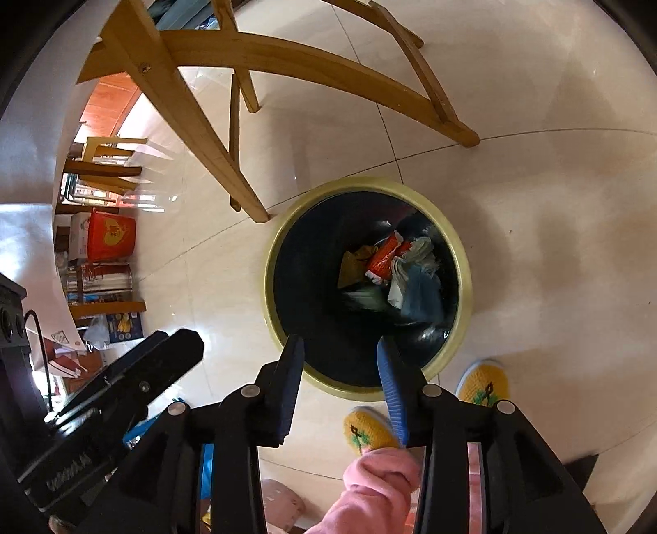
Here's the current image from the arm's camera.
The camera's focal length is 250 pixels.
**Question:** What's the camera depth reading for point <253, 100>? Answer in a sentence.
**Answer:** The estimated depth of point <253, 100> from the camera is 56.1 centimeters.

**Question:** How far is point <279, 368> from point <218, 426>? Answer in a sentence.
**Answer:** The actual distance between point <279, 368> and point <218, 426> is close to 3.6 centimeters.

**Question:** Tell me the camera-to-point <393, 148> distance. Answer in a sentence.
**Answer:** The distance from the camera to point <393, 148> is 47.8 centimeters.

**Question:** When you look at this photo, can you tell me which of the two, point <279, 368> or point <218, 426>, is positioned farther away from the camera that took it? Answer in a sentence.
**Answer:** Of point <279, 368> and point <218, 426>, the camera is farther from point <279, 368>.

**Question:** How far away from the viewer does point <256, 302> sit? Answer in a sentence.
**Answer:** Point <256, 302> is at a depth of 66.5 centimeters.

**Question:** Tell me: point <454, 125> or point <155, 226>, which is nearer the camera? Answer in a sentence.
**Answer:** Of point <454, 125> and point <155, 226>, the one in front from the camera's view is point <454, 125>.

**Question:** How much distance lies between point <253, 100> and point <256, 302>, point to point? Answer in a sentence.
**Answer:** Between point <253, 100> and point <256, 302>, the distance is 59.1 centimeters.

